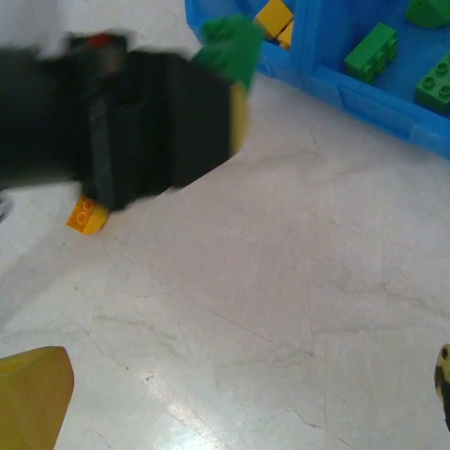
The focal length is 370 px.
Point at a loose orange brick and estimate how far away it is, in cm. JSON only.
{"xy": [87, 217], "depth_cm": 40.5}
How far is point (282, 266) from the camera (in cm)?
33.8
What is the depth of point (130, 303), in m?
0.382
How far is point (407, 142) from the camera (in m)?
0.310
